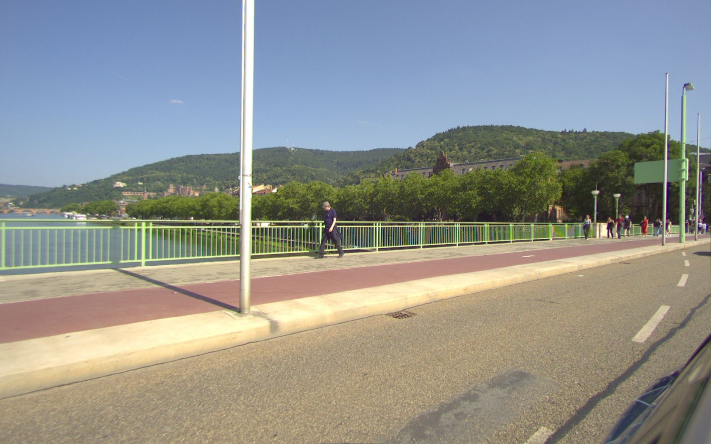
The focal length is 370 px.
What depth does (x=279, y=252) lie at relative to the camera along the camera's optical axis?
35.2 ft

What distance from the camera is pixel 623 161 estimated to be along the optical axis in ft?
244

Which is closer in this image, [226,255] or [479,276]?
[479,276]

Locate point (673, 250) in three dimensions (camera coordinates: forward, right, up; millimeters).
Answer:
(19259, 16925, -1668)

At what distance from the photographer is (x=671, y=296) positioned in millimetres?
7301

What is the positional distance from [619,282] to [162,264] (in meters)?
11.0

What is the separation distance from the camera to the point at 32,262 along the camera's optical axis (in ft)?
23.8

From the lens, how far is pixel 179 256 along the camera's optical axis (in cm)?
895

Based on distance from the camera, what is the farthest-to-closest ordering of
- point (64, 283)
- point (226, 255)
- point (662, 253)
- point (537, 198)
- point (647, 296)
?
1. point (537, 198)
2. point (662, 253)
3. point (226, 255)
4. point (647, 296)
5. point (64, 283)

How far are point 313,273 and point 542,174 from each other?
73.7 meters

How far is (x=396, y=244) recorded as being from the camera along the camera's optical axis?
1379 centimetres

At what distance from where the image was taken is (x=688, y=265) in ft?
41.8

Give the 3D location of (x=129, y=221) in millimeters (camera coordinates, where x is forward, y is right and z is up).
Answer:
(8285, -4989, -69)

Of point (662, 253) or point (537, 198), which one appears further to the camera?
point (537, 198)

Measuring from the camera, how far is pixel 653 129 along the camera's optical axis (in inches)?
2957

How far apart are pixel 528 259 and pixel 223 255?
31.1 feet

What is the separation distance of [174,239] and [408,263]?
19.7 ft

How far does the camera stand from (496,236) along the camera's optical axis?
18438 millimetres

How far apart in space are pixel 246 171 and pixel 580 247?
1702cm

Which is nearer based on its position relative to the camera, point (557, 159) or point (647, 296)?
point (647, 296)

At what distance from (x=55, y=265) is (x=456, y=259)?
32.6 feet

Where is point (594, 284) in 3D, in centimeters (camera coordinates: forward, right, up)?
(863, 572, -152)

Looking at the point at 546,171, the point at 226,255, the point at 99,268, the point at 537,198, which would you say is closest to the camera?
the point at 99,268
